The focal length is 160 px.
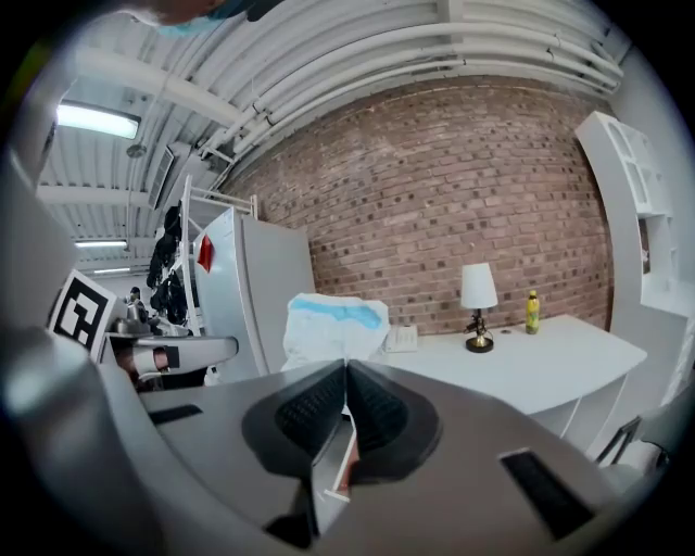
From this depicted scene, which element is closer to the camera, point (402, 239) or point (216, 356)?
point (216, 356)

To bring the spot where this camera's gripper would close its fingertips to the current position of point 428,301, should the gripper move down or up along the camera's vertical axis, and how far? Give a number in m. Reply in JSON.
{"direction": "down", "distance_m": 0.076}

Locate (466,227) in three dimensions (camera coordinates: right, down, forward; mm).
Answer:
(646, -286, 779)

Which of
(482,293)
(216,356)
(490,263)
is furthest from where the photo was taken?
(490,263)

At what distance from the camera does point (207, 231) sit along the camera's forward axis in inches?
25.79

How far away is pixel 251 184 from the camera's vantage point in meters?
1.401

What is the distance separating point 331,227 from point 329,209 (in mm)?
135

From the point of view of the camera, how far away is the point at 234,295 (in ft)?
1.950

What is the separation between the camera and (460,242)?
31.43 inches

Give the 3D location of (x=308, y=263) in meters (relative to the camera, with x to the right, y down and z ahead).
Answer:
(-0.272, -0.103, 1.068)

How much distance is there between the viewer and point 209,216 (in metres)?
1.091

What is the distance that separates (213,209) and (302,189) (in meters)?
0.737

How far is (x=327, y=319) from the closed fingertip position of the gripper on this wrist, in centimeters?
3.7

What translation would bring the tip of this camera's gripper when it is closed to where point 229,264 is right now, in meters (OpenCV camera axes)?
(-0.491, -0.113, 0.484)

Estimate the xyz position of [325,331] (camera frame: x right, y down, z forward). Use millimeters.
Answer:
(-20, 43, 129)

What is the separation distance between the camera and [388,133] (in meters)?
0.883

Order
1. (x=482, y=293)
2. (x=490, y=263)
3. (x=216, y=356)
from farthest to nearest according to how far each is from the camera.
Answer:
(x=490, y=263)
(x=482, y=293)
(x=216, y=356)

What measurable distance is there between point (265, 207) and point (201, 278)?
881 mm

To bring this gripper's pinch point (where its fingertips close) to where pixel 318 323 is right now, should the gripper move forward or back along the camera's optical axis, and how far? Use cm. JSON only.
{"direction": "forward", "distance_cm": 2.8}

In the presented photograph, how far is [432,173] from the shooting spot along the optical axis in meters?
0.816

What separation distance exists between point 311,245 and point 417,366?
98.8 cm

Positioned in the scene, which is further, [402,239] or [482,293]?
[402,239]

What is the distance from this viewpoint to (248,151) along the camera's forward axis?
1.212 m

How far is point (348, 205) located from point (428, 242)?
0.556 meters

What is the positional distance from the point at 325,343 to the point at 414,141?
124.5 centimetres

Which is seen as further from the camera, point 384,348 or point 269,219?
point 269,219

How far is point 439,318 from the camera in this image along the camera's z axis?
0.869 m
